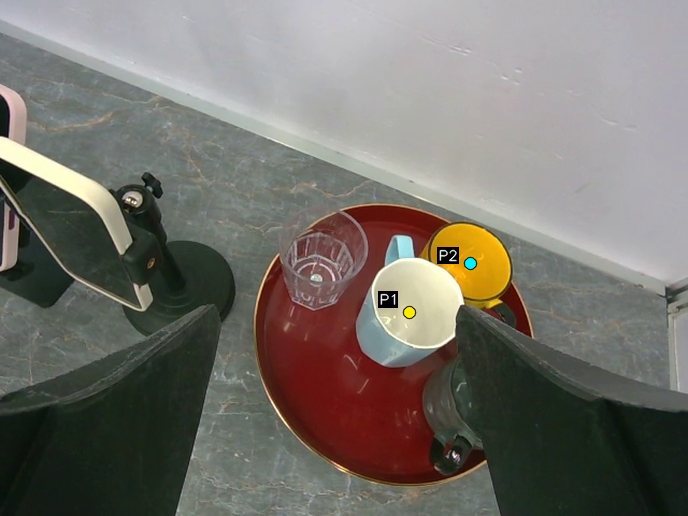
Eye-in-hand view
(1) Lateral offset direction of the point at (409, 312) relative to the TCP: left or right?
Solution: The point at (409, 312) is positioned to the gripper's right.
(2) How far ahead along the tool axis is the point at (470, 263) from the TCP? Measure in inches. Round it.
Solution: The remaining forward travel before the fingers are even with the point at (470, 263) is 8 inches.
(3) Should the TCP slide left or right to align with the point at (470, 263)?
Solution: Relative to my fingers, the point at (470, 263) is on my right.
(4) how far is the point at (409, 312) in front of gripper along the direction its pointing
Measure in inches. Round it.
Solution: In the pointing direction, the distance still to close between the jaws and the point at (409, 312) is 6 inches.
